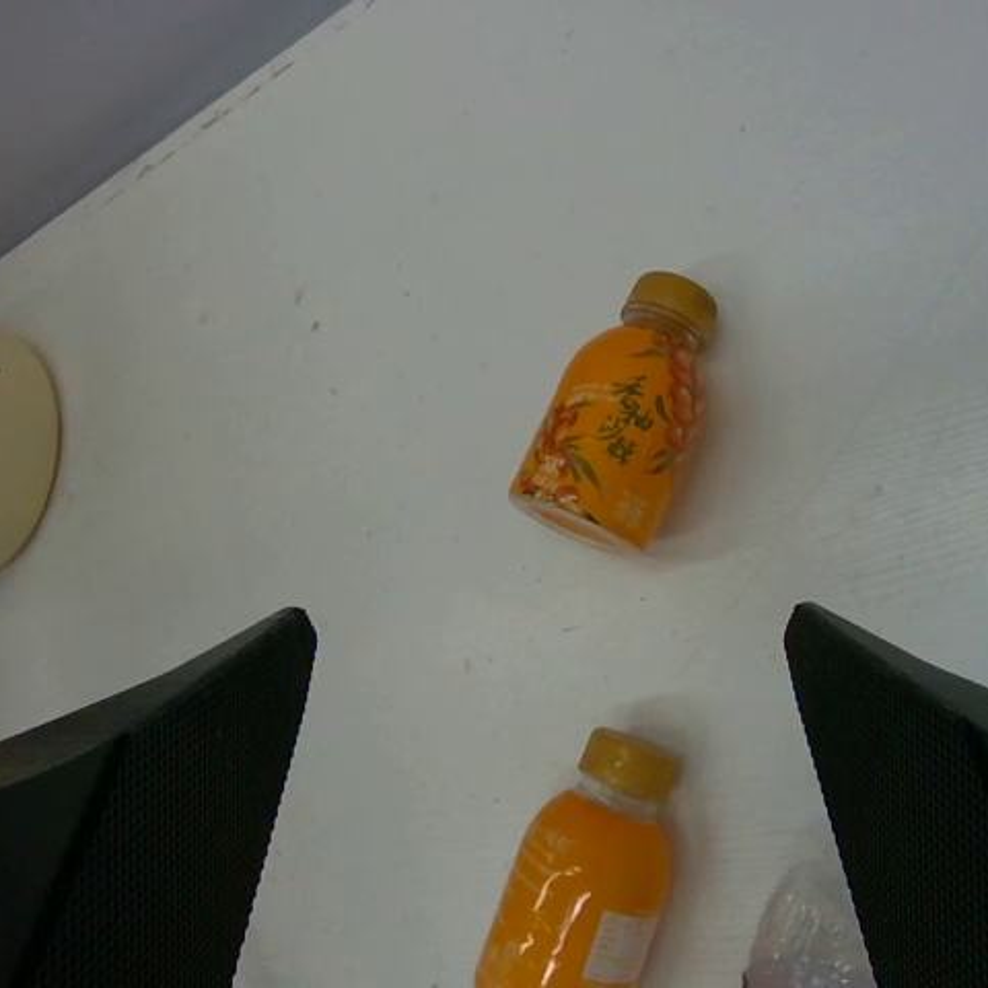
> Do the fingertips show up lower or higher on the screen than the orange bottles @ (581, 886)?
higher
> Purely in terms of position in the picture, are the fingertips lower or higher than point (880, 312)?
lower
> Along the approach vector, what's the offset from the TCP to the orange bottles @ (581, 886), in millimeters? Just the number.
5
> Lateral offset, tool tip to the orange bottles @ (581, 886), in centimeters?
1.1 to the right
